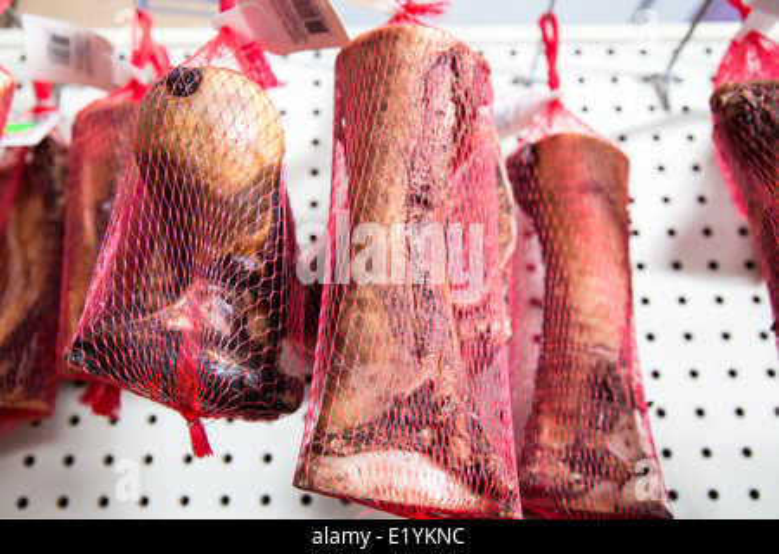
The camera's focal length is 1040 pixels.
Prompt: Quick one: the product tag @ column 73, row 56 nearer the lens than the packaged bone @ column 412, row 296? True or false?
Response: False

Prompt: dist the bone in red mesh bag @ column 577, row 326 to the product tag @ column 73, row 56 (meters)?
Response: 0.259 m

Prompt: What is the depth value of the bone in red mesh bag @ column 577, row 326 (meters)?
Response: 0.454 m

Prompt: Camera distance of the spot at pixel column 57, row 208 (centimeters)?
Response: 49.7 cm

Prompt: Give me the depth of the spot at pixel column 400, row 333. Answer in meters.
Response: 0.385 m

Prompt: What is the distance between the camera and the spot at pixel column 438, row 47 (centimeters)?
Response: 41.0 cm

